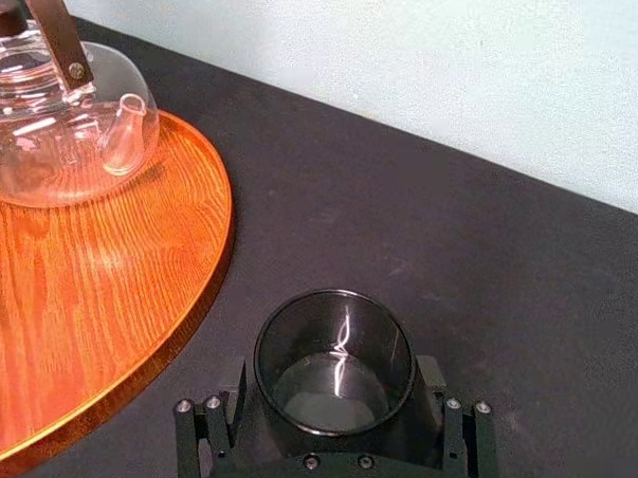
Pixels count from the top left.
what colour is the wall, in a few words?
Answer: Pale bluish white
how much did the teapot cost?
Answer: Can't tell its price from the photo.
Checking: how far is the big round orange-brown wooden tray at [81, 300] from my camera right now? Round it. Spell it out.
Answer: ten inches
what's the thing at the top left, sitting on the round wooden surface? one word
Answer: Teapot
